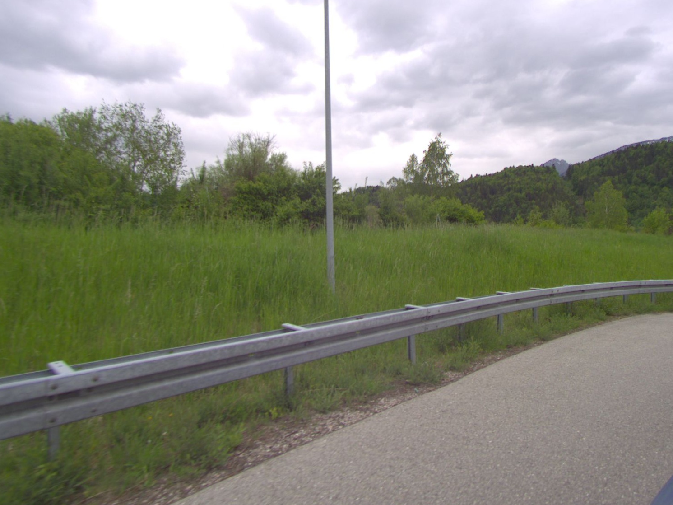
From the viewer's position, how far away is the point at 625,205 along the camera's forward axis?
61.2 meters

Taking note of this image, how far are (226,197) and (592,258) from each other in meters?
13.2

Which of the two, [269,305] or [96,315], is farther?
[269,305]

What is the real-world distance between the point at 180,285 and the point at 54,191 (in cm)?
612

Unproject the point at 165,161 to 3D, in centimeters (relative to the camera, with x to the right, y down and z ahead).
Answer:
(-586, -300, 1533)

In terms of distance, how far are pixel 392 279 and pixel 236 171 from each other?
9.25 m

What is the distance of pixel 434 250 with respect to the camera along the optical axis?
38.0 feet

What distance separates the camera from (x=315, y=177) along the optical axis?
1680 cm

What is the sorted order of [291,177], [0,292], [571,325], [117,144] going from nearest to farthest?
[0,292] → [571,325] → [117,144] → [291,177]

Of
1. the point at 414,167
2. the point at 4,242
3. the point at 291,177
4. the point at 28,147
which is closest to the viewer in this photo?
the point at 4,242

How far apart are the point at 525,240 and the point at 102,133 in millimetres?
16221

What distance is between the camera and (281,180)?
635 inches

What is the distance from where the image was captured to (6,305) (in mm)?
4491

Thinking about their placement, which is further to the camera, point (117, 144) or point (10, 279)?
point (117, 144)

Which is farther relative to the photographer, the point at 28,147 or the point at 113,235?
the point at 28,147

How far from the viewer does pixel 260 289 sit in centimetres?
702

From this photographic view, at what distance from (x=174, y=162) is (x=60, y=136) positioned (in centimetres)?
359

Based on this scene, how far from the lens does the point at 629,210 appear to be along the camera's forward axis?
60.6 metres

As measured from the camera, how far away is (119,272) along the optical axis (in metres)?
6.36

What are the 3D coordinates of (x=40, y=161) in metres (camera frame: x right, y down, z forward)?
(-7.28, -2.17, 10.99)

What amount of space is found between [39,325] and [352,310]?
4350mm

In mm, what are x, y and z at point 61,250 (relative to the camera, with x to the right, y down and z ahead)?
(-3927, -36, 6390)

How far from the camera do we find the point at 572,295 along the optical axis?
8730 mm
